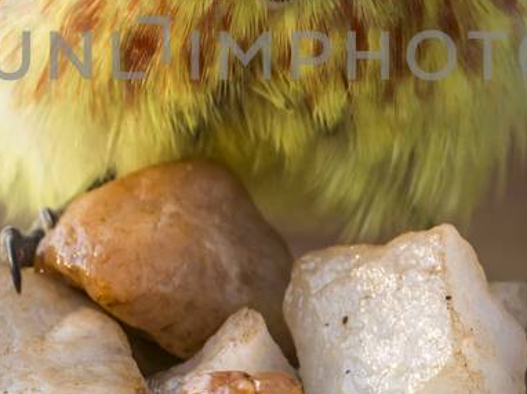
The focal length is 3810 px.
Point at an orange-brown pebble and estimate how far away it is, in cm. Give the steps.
Position in the image: (171, 252)
Endpoints: (48, 232), (289, 274)
Size in pixels = √((289 - 48)² + (274 - 232)²) = 245 px
Real size ≈ 4.1 cm
Distance from the camera = focal length · real size / size in pixels = 3810 · 4.1 / 245 = 63.8 cm
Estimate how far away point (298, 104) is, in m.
0.667
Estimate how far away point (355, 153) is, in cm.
68.3
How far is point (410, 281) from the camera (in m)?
0.612
